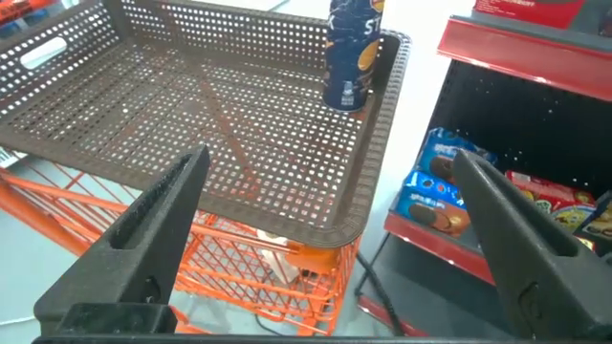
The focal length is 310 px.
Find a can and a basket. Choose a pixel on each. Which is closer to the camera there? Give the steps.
Can: at (356, 14), depth: about 34.3 cm
Basket: at (179, 75), depth: about 51.1 cm
Depths: 34.3 < 51.1
Closer: can
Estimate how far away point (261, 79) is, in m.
0.502
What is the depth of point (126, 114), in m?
0.451
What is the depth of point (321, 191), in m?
0.364
